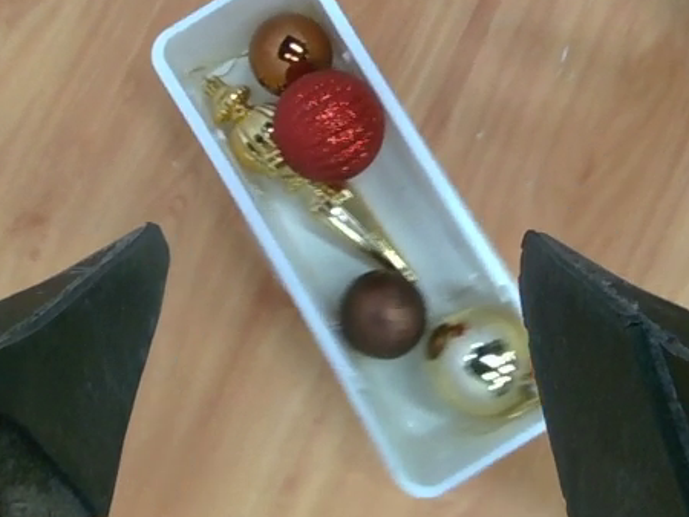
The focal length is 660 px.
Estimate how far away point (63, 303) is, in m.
0.097
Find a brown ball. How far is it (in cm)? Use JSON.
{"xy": [380, 309], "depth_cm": 34.0}
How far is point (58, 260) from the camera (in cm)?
40.2
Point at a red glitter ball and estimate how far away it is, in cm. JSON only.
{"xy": [326, 136], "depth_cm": 32.1}
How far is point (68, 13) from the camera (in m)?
0.420
